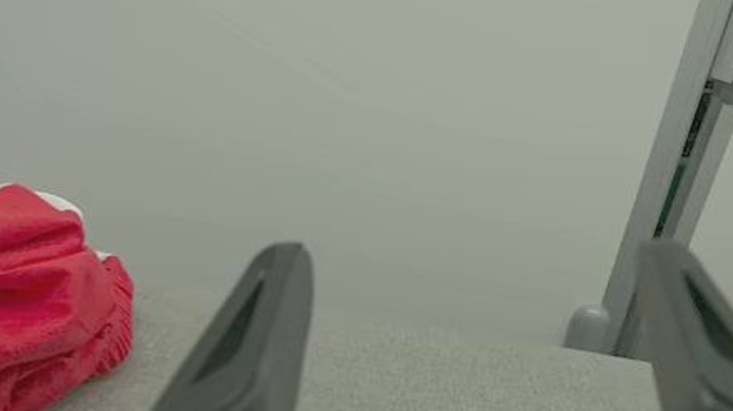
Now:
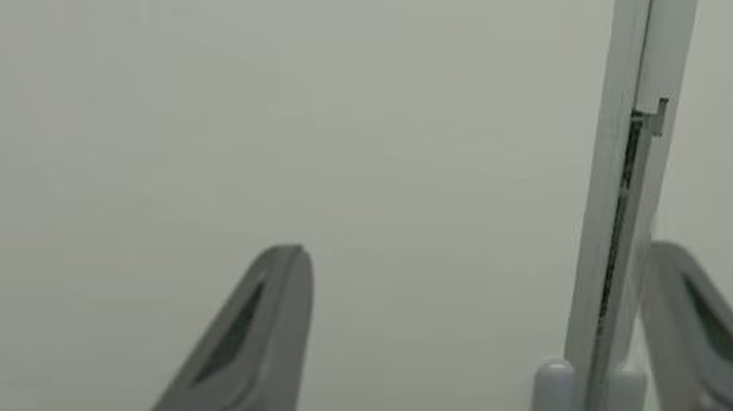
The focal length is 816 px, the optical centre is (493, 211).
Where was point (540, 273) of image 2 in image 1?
[592, 221]
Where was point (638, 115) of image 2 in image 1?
[712, 83]
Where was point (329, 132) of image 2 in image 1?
[414, 54]
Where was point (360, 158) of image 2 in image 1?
[440, 84]
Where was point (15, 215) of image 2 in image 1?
[111, 89]
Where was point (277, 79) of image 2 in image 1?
out of view
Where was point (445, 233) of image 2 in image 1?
[508, 168]
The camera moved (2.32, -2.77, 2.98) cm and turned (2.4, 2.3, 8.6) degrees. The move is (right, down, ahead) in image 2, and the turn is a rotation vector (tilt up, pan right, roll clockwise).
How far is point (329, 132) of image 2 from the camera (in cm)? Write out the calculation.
Same point in image 1: (414, 54)
Lens distortion: small
Without the rotation = (414, 54) rotated by (-2.4, -2.3, -8.6) degrees = (362, 104)
Disparity in x = 362 - 329 = 33 px
Pixels from centre = 362 - 493 = -131 px
Depth = (focal length * move right - pixels from centre * move ahead) / disparity = (816 * 2.32 - (-131) * 2.98) / 33 = (1893.12 - (-390.38)) / 33 = 2283.5 / 33 = 69.2 cm
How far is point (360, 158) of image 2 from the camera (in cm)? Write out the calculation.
Same point in image 1: (440, 84)
Lens distortion: small
Without the rotation = (440, 84) rotated by (-2.4, -2.3, -8.6) degrees = (392, 130)
Disparity in x = 392 - 360 = 32 px
Pixels from centre = 392 - 493 = -101 px
Depth = (focal length * move right - pixels from centre * move ahead) / disparity = (816 * 2.32 - (-101) * 2.98) / 32 = (1893.12 - (-300.98)) / 32 = 2194.1 / 32 = 68.6 cm
